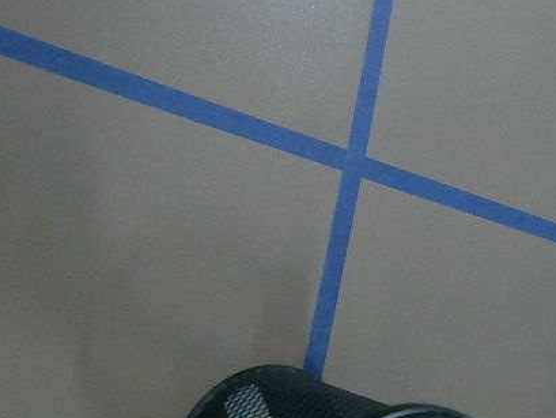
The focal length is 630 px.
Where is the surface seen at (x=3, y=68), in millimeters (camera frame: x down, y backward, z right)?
(-50, -223, -99)

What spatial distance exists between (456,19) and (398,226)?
109mm

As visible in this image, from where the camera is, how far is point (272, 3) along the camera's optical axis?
0.887 ft

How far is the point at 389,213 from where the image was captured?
0.950ft

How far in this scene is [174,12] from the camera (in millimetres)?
252

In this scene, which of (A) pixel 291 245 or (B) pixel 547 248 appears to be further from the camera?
(B) pixel 547 248

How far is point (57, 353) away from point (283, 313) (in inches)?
3.59

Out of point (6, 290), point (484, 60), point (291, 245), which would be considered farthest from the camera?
point (484, 60)

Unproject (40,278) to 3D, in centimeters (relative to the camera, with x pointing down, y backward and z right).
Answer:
(2.5, -22.4, -8.6)

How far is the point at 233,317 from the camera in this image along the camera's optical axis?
10.00 inches

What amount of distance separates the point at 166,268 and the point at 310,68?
108 mm

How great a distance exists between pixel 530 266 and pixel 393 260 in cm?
8.5

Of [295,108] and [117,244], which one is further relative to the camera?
[295,108]

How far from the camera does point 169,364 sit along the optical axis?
242 millimetres

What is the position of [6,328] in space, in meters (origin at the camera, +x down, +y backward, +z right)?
(0.042, -0.218, -0.096)

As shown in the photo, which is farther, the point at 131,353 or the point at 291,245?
the point at 291,245

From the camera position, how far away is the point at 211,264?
251mm

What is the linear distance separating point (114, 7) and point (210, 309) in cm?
12.4

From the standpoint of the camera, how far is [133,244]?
9.39 inches

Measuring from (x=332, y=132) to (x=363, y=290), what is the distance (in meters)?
0.072

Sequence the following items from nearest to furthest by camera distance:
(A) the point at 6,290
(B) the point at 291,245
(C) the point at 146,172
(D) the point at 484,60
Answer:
(A) the point at 6,290 < (C) the point at 146,172 < (B) the point at 291,245 < (D) the point at 484,60

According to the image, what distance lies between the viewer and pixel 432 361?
295 mm

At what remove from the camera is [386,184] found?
29.0cm
